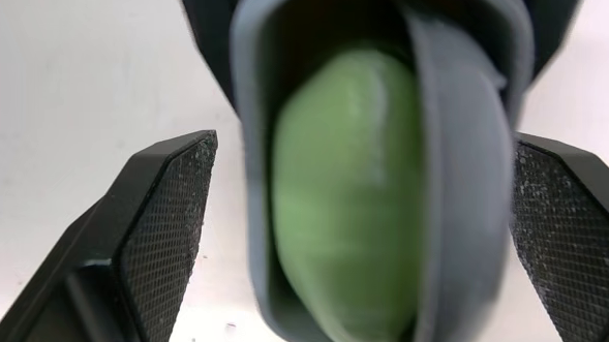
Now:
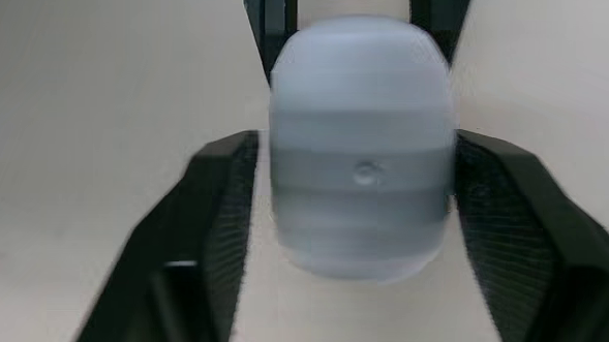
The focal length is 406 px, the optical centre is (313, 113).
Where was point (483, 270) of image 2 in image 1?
on the gripper
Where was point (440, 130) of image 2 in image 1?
moved
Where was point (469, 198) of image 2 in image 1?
on the gripper
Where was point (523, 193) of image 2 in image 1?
on the gripper
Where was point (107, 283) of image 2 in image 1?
on the gripper
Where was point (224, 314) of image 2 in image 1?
on the gripper
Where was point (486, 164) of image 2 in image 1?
on the gripper
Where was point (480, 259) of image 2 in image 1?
on the gripper
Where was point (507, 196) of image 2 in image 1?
on the gripper
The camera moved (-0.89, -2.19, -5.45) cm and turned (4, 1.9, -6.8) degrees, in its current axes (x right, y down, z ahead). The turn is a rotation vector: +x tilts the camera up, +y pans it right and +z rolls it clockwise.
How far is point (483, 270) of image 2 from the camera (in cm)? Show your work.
Same point in image 1: it moves with the camera, so can't triangulate
Estimated depth ≈ 7.7 cm
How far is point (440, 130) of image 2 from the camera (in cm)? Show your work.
Same point in image 1: it moved, so can't triangulate
Estimated depth ≈ 8.7 cm
